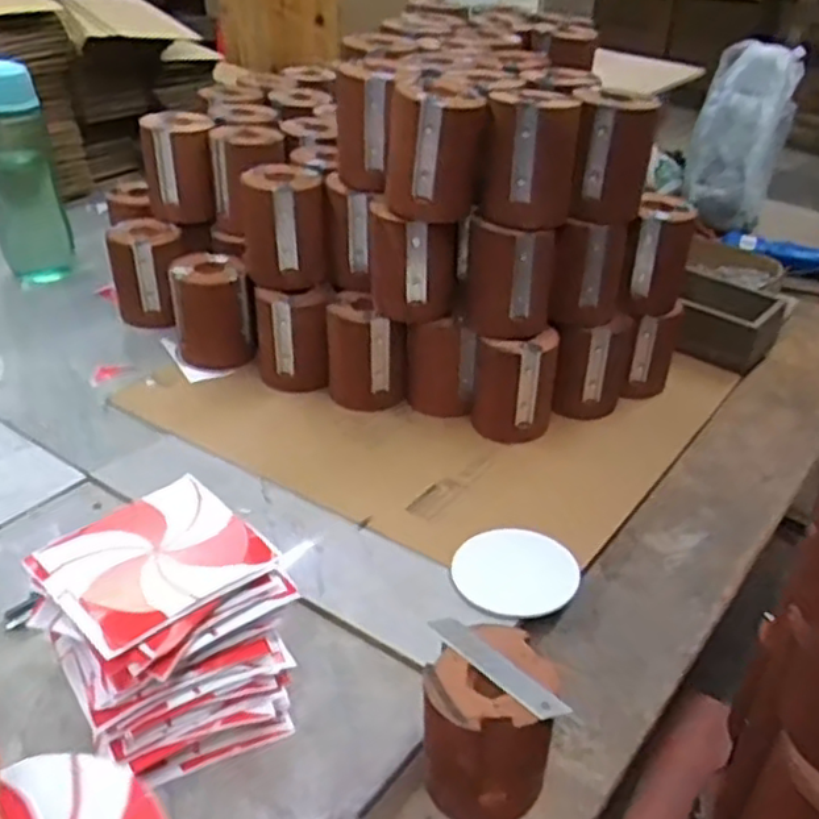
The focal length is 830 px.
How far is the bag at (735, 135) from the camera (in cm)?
128.5
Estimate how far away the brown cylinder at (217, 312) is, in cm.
88.0
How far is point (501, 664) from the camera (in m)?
0.491
